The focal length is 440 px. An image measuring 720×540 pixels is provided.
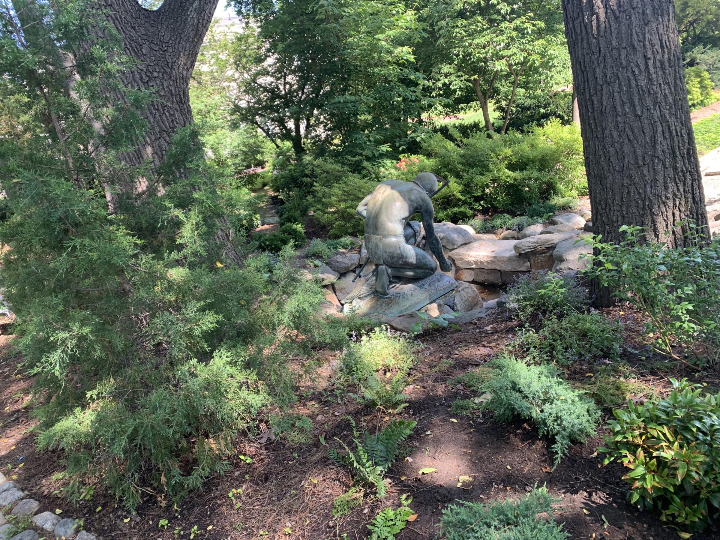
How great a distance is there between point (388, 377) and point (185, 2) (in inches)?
187

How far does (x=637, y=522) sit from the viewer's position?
6.86 feet

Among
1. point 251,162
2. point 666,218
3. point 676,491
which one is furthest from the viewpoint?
point 251,162

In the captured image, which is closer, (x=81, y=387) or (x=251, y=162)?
(x=81, y=387)

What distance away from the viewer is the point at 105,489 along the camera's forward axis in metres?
2.93

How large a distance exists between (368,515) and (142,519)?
1409 mm

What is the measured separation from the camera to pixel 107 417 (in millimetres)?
2463

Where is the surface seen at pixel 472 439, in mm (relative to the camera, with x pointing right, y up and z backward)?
(728, -1096, -2834)

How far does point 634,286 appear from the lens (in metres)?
2.88

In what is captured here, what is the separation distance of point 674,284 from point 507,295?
2260 millimetres

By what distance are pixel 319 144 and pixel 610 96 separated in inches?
395

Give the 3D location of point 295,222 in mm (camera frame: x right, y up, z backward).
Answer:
(-1504, 1111, -10195)

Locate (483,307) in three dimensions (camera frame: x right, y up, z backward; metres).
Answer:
(1.61, -0.49, -5.73)

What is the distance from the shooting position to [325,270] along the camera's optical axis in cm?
745

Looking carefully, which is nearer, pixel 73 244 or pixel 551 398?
pixel 73 244

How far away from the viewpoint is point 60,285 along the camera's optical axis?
254 centimetres

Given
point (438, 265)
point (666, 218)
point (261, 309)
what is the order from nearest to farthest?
1. point (261, 309)
2. point (666, 218)
3. point (438, 265)

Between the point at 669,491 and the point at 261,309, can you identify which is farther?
the point at 261,309

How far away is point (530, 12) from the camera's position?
575 inches

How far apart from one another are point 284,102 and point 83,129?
12.2 metres

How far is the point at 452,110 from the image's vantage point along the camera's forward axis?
1656cm

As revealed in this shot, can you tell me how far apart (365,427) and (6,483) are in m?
2.68

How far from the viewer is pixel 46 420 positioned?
108 inches
